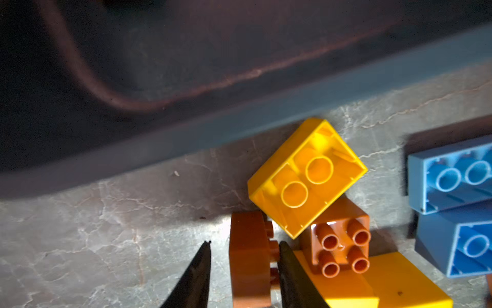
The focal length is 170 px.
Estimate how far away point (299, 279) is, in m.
0.07
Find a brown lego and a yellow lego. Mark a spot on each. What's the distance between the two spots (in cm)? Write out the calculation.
Brown lego: pixel (253, 250), depth ≈ 7.5 cm
Yellow lego: pixel (313, 168), depth ≈ 8.4 cm
Offset in the image plane ≈ 4.4 cm
Depth offset = 8.4 - 7.5 = 0.9 cm
Distance = √(offset in the image plane² + depth offset²) = √(4.4² + 0.9²) = 4.5 cm
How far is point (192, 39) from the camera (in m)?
0.08
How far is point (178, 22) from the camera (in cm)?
8.2
